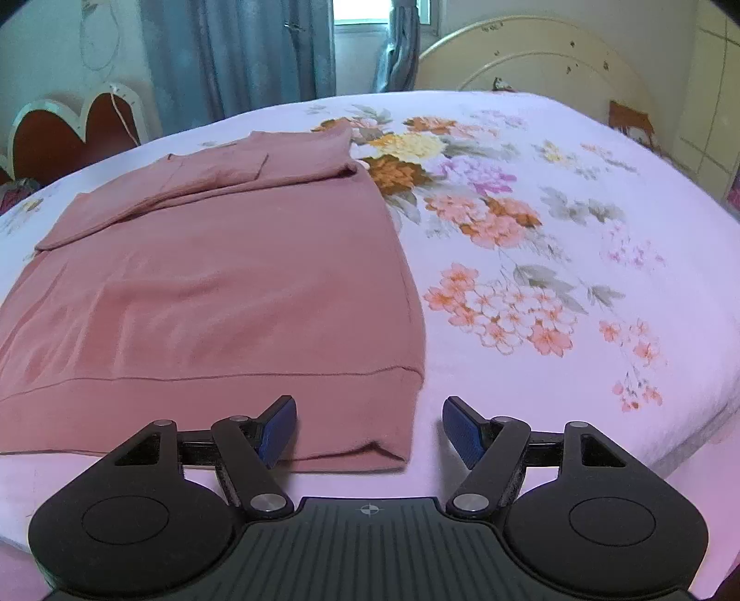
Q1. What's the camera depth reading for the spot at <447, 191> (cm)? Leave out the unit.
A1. 34.3

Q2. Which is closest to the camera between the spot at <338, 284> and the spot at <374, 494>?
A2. spot at <374, 494>

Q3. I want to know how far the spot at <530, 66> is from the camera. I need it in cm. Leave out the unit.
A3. 122.6

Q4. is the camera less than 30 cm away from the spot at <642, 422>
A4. Yes

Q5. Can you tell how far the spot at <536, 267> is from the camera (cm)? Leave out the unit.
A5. 25.0

